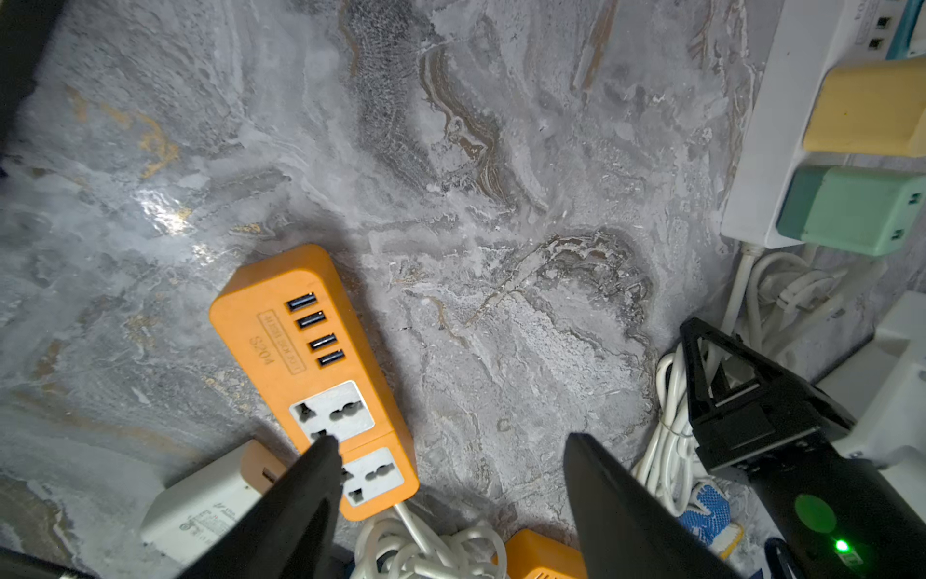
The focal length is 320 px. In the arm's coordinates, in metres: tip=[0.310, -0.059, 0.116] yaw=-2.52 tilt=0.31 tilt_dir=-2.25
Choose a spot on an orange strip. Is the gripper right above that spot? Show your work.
Orange strip: pixel (312, 381)
Going straight down, the gripper lands at: (401, 294)
Gap right in the picture ≈ -0.050 m
Gap up in the picture ≈ -0.024 m
Picture right, in the arm's axes = (cos(yaw), sin(yaw)) = (cos(-2.52), sin(-2.52)) = (-0.813, -0.582)
Picture up, in the arm's axes = (-sin(yaw), cos(yaw)) = (0.582, -0.813)
Move = gap right × picture right + gap up × picture up = -0.050 × (-0.813, -0.582) + (-0.024) × (0.582, -0.813) = (0.027, 0.049) m
New position = tip + move = (0.310, -0.059) + (0.027, 0.049) = (0.337, -0.010) m
Length of the move = √(0.027² + 0.049²) = 0.056 m
Lined up (within 0.02 m)? 0.056 ≥ 0.02, so no
